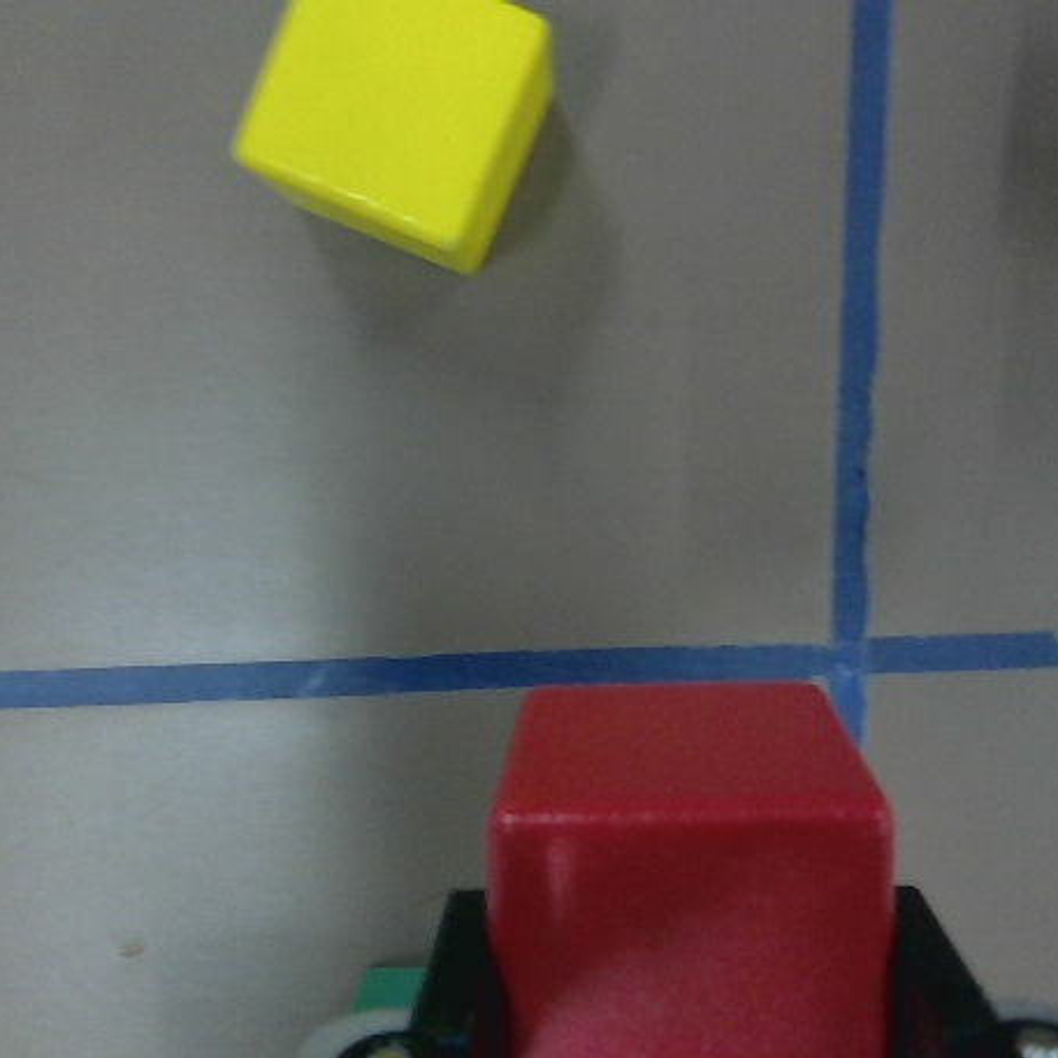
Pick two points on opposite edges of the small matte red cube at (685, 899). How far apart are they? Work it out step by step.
Real size ≈ 5.0 cm
Edge pixels: (488, 899), (892, 899)
Apparent size = 892 - 488 = 404 px
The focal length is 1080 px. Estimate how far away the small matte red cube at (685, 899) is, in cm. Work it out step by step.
Depth = focal length × real size / apparent size = 1080 × 5.0 / 404 = 13.4 cm
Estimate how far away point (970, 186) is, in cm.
26.7
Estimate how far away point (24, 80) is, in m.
0.258
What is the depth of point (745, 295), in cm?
26.9
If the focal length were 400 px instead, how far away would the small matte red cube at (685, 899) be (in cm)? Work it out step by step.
Depth = focal length × real size / apparent size = 400 × 5.0 / 404 = 5.0 cm
